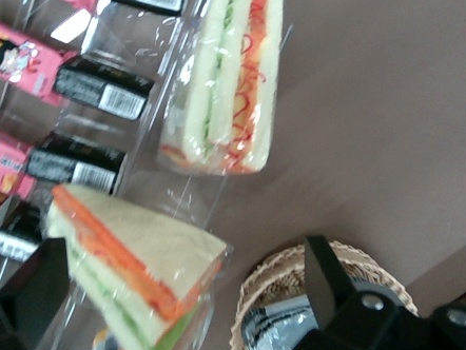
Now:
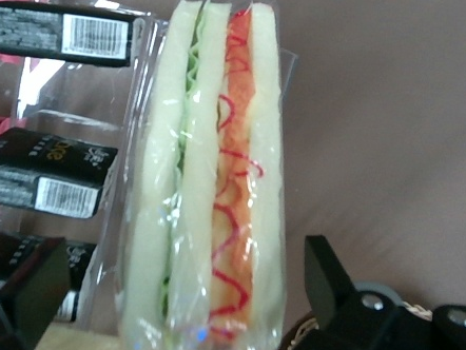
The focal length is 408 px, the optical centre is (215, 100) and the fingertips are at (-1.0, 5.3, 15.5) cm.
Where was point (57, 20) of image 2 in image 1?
out of view
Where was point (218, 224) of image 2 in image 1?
[238, 101]
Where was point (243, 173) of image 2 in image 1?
[254, 77]
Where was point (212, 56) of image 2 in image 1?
[241, 12]
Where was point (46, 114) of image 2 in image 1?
[96, 53]
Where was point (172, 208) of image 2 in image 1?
[213, 87]
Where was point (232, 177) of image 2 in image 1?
[248, 79]
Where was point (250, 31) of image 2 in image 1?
[266, 1]
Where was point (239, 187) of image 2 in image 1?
[252, 83]
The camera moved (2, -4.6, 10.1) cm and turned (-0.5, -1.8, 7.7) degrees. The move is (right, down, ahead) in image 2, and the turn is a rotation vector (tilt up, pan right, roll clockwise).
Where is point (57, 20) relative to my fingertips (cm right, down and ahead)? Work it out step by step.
Match in image 1: out of view, so can't triangulate
Estimated depth ≈ 20.5 cm
Right of the camera = (x - centre x) × depth / focal length = (57 - 215) × 20.5 / 408 = -7.9 cm
Down from the camera = (y - centre y) × depth / focal length = (20 - 100) × 20.5 / 408 = -4.0 cm
Offset = (right, down, depth) - fingertips = (-7.9, -4.0, 20.5) - (-1.0, 5.3, 15.5) = (-6.9, -9.3, 5.0) cm
Between the fingers? no
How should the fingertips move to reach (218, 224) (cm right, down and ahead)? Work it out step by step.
Match in image 1: (238, 101)
Lens distortion: small
With the camera's turn undone = (238, 101) rotated by (0.5, 1.8, -7.7) degrees = (251, 93)
Disparity in y = 93 - 224 = -131 px
Pixels from centre = 93 - 100 = -7 px
Depth = (focal length × move down - pixels from centre × move ahead) / disparity = (408 × (-4.6) - (-7) × 10.1) / (-131) = (-1876.8 - (-70.7)) / (-131) = -1806.1 / (-131) = 13.8 cm
Right of the camera = (x - centre x) × depth / focal length = (218 - 215) × 13.8 / 408 = 0.1 cm
Down from the camera = (y - centre y) × depth / focal length = (224 - 100) × 13.8 / 408 = 4.2 cm
Offset = (right, down, depth) - fingertips = (0.1, 4.2, 13.8) - (-1.0, 5.3, 15.5) = (1.1, -1.1, -1.7) cm
Between the fingers? maybe
